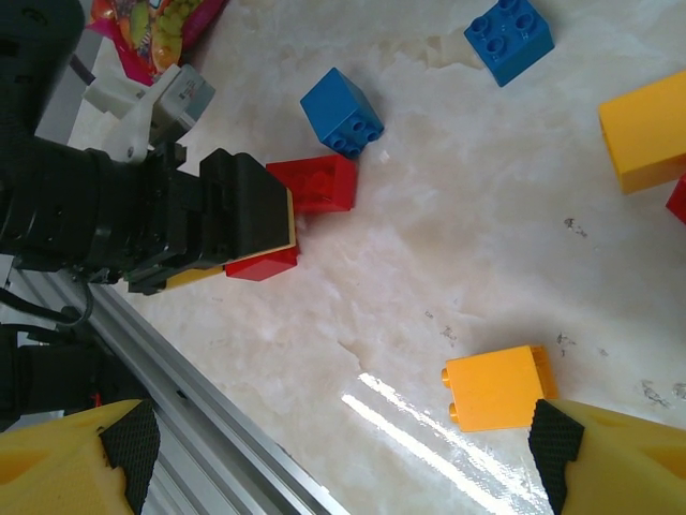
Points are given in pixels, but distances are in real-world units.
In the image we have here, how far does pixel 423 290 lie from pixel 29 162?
0.643 ft

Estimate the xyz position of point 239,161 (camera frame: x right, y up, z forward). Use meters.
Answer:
(-0.055, 0.054, 0.225)

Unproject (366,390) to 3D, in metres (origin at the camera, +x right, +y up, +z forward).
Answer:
(0.014, -0.076, 0.250)

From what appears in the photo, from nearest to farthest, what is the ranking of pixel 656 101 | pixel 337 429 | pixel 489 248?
pixel 656 101 < pixel 489 248 < pixel 337 429

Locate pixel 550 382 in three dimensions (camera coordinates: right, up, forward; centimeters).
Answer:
(9.1, -5.3, 18.4)

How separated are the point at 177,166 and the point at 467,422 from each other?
0.595ft

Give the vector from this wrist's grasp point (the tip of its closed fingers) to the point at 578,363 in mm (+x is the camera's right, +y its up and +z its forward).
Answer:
(106, -11, 97)

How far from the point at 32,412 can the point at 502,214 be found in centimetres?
41.1

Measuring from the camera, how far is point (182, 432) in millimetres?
342

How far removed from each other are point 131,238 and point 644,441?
0.689 feet

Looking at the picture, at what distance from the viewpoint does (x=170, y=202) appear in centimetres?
19.3

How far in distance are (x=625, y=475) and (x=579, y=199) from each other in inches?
6.46

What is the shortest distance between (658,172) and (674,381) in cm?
8.5

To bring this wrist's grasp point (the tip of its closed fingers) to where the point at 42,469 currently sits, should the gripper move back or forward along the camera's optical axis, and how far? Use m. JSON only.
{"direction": "back", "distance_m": 0.031}

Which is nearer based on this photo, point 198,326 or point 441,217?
point 441,217

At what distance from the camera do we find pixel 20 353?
365 millimetres

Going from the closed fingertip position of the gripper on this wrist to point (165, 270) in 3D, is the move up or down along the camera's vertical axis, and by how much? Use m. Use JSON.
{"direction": "up", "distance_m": 0.031}

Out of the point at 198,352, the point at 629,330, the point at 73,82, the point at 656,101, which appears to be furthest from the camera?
the point at 73,82

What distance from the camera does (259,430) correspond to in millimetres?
296

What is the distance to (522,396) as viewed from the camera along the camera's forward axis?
0.566 feet

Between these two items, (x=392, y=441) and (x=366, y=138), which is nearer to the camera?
(x=392, y=441)

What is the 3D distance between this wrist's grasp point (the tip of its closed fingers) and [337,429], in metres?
0.177

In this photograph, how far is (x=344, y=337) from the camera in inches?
10.40

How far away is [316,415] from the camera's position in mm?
268

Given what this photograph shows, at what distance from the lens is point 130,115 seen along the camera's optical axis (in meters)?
0.225

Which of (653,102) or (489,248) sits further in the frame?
(489,248)

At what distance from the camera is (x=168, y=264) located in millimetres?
209
